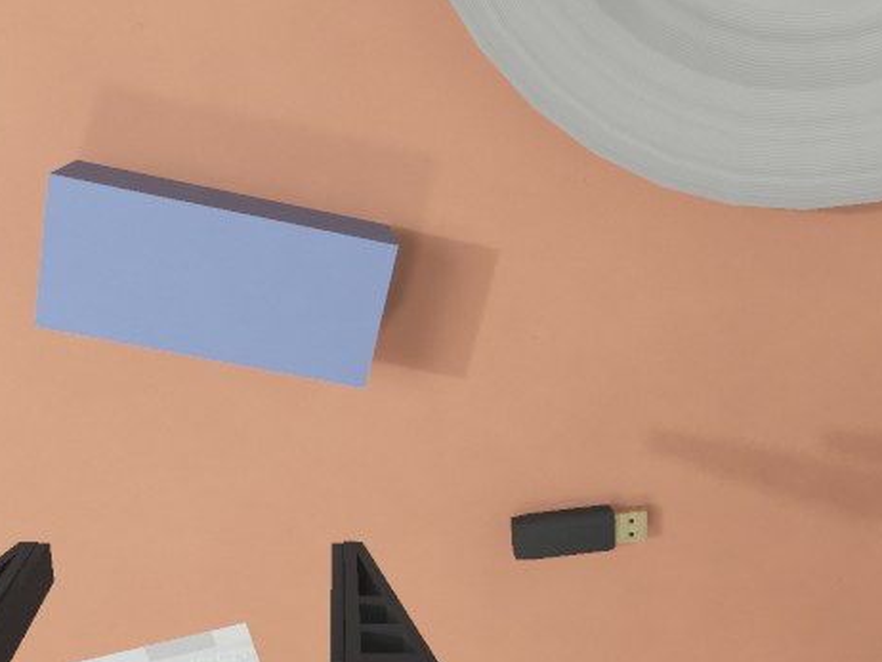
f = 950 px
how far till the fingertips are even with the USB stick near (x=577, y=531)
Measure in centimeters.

I'd say 14.3 centimeters.

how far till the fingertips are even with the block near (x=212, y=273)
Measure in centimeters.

I'd say 11.6 centimeters.

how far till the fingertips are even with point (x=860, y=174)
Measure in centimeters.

I'd say 13.1 centimeters.

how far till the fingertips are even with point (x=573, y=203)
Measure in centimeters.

I'd say 15.0 centimeters.

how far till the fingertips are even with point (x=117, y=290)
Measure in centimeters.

I'd say 11.5 centimeters.

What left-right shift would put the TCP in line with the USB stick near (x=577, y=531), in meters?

Estimate: 0.108 meters to the right.

